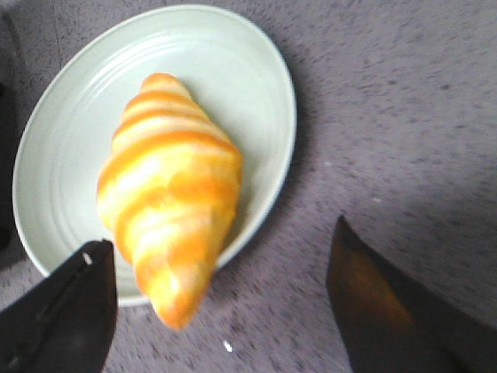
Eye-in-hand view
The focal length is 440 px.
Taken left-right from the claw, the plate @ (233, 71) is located 0.011 meters to the right.
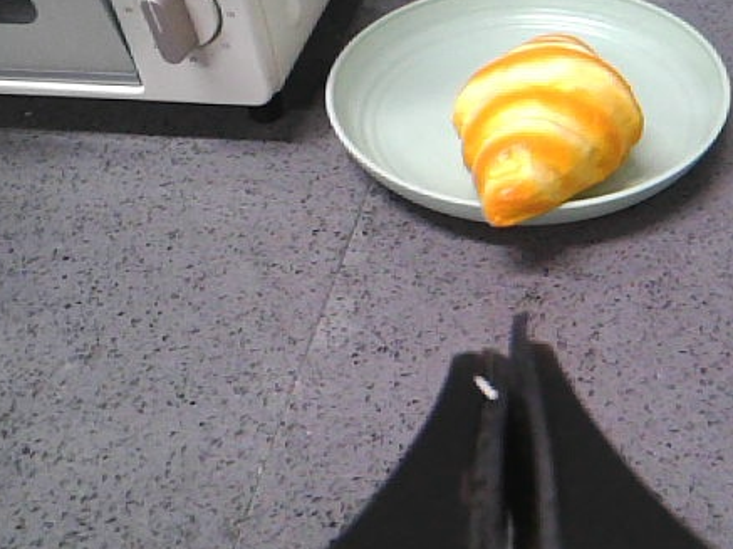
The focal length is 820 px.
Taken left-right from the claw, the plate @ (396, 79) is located 0.055 meters to the left.
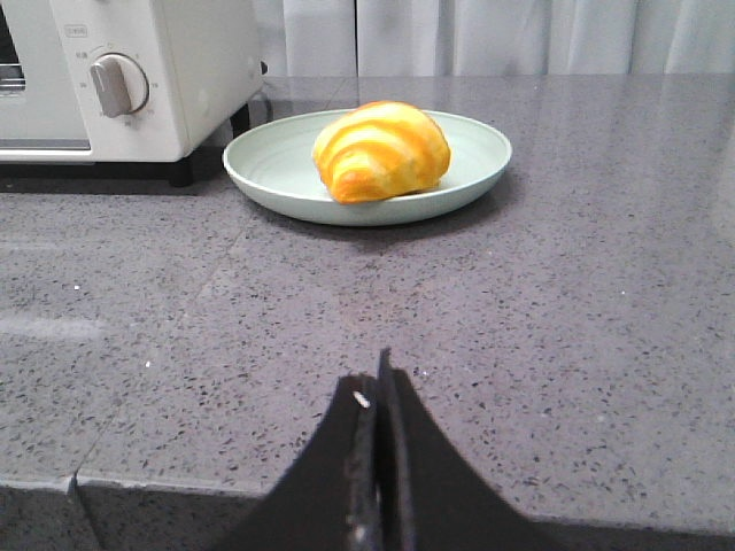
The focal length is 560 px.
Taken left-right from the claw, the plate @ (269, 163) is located 0.076 meters to the left.
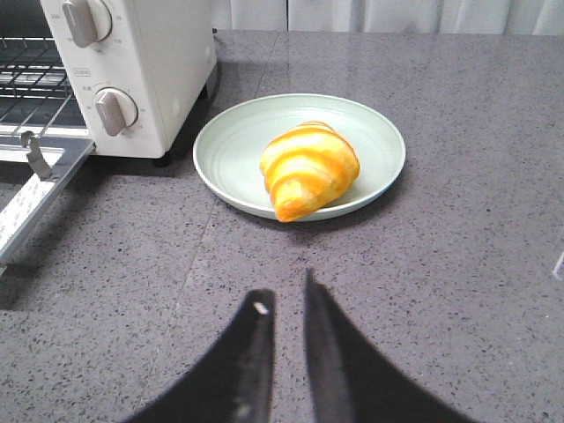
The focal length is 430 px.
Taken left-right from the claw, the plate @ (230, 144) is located 0.055 meters to the left.
